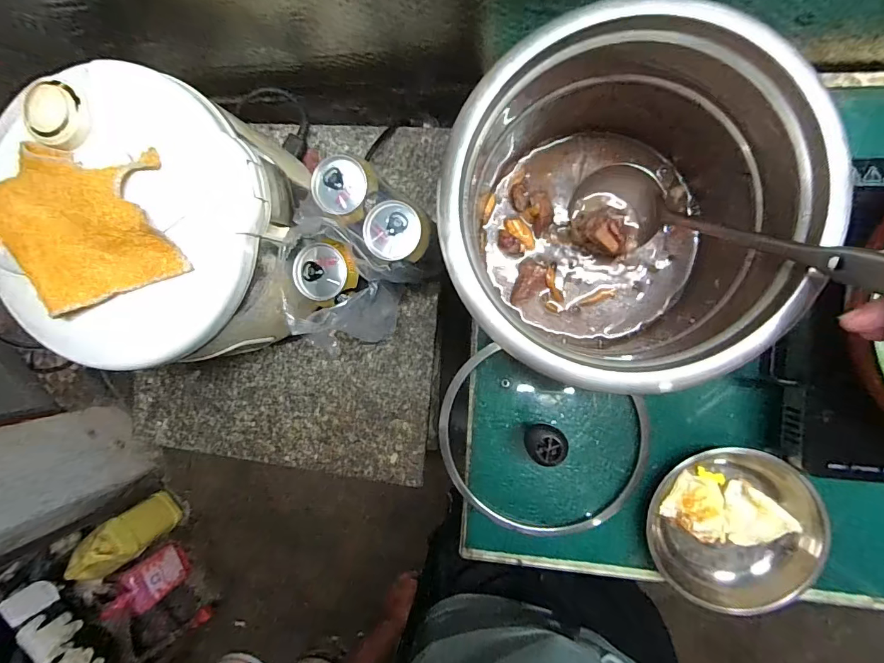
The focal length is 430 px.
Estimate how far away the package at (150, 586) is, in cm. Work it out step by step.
Edges: (100, 616), (186, 555)
True size ≈ 33.4 cm
Size in pixels = √((186 - 100)² + (616 - 555)²) = 105 px
Distance from the camera = focal length × true size / size in pixels = 430 × 33.4 / 105 = 136.8 cm
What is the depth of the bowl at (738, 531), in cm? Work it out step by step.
Edges: (646, 531), (830, 531)
True size ≈ 20.8 cm
Size in pixels = 830 - 646 = 184 px
Distance from the camera = focal length × true size / size in pixels = 430 × 20.8 / 184 = 48.6 cm
